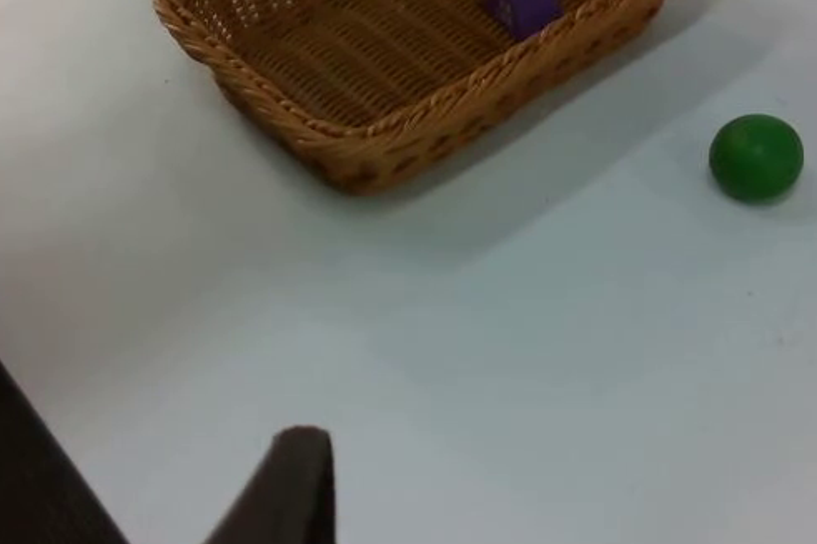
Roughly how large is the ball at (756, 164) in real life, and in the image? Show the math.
Real size ≈ 4.4 cm
Edges: (756, 115), (756, 202)
Size in the image = 202 - 115 = 87 px
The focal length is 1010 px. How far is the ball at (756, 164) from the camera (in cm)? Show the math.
Depth = focal length · real size / size in the image = 1010 · 4.4 / 87 = 51.1 cm
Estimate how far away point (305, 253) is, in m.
0.516
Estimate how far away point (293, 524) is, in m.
0.091
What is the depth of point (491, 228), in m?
0.523
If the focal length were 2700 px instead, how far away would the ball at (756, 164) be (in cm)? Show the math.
Depth = focal length · real size / size in the image = 2700 · 4.4 / 87 = 136.6 cm
